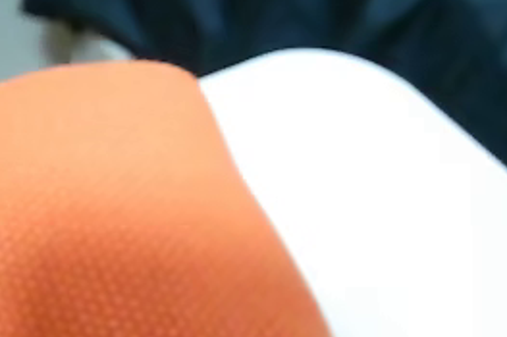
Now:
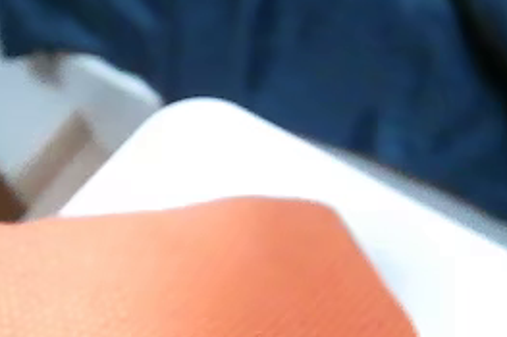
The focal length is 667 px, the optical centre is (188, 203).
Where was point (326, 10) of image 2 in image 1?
[461, 78]
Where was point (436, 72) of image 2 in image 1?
out of view
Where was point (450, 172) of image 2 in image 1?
out of view
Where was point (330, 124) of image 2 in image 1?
hidden
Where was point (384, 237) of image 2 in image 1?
out of view
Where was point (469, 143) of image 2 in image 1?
out of view
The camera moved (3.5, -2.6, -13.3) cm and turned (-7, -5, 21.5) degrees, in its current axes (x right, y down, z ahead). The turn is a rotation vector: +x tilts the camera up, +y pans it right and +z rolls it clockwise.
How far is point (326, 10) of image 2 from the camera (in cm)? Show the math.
Same point in image 1: (461, 78)
Lens distortion: small
With the camera's turn undone = (461, 78) rotated by (7, 5, -21.5) degrees = (456, -125)
Shift in y = -125 − 10 = -135 px
Pixels from centre = -125 − 203 = -328 px
Depth = (focal length × move down − pixels from centre × move ahead) / shift = (667 × (-2.6) − (-328) × (-13.3)) / (-135) = (-1734.2 − 4362.4) / (-135) = -6096.6 / (-135) = 45.2 cm
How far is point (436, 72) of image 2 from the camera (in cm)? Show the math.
Same point in image 1: out of view, so can't triangulate
Estimated depth ≈ 42.4 cm
